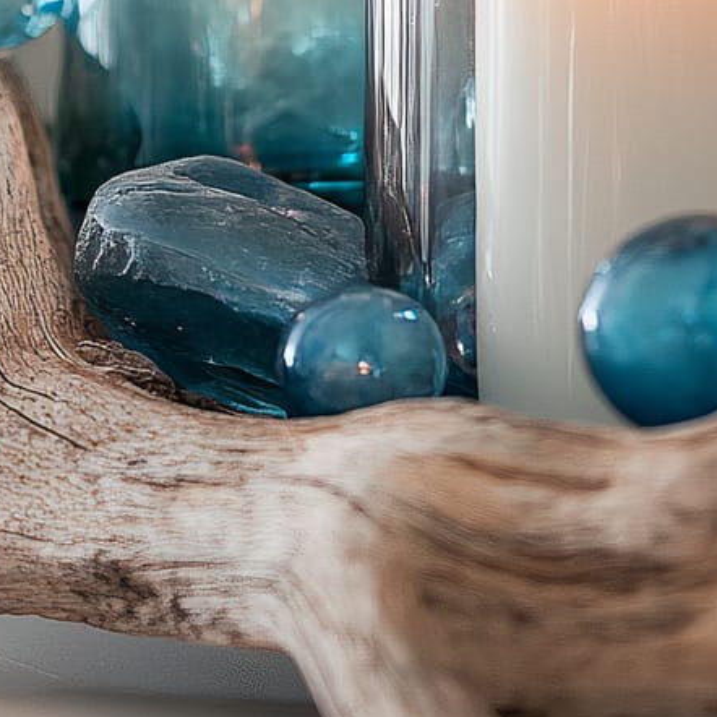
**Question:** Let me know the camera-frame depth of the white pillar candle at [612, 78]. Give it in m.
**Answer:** 0.720 m.

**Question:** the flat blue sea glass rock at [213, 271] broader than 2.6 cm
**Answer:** Yep.

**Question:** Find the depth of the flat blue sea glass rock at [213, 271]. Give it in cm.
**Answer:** 76.2 cm.

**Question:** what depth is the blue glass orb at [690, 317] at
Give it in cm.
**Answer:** 65.9 cm.

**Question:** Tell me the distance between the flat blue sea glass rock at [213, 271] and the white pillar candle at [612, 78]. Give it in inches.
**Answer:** 4.0 in.

